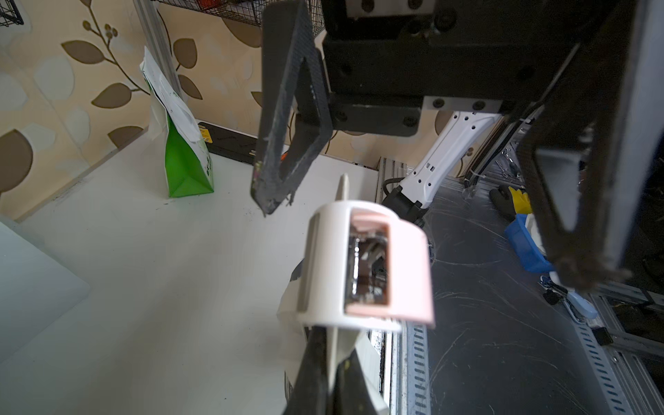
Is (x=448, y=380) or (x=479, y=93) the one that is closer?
(x=479, y=93)

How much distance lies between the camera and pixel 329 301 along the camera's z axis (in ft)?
0.23

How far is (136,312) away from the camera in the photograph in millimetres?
392

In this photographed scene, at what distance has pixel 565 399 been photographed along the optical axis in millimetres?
402

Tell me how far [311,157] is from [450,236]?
576mm

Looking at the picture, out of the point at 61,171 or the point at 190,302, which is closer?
the point at 190,302

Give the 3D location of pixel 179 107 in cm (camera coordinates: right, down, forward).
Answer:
(-31.2, -19.2, 47.7)

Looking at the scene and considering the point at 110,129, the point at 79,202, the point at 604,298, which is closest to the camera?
the point at 79,202

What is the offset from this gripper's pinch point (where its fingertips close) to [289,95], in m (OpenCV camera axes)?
(-0.017, -0.093, 0.000)

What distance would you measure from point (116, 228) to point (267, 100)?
57.6 cm

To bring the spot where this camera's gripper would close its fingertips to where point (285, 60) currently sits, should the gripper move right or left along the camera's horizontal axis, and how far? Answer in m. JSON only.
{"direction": "left", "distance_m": 0.018}

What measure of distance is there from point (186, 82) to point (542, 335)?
1135 millimetres

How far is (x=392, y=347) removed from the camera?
0.41 meters

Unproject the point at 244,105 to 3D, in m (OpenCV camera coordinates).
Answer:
(-0.286, -0.315, 0.767)

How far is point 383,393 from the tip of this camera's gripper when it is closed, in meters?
0.37

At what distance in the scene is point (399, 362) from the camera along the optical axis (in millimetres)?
401

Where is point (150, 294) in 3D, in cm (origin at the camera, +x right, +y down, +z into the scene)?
(-32.1, 14.7, 41.2)

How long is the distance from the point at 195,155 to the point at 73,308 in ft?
1.04

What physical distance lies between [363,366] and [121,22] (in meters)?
0.88

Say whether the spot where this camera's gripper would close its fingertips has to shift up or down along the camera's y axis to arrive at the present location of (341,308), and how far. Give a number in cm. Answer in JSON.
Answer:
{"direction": "up", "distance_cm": 2.2}

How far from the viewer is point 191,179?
21.41 inches

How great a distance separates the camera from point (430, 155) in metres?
0.45

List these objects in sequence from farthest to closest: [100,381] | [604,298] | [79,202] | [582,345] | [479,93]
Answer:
[604,298] → [79,202] → [582,345] → [100,381] → [479,93]

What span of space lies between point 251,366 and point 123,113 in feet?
2.32

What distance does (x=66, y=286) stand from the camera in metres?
0.37

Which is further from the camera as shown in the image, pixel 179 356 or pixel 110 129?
pixel 110 129

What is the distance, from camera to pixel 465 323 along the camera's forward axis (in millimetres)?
458
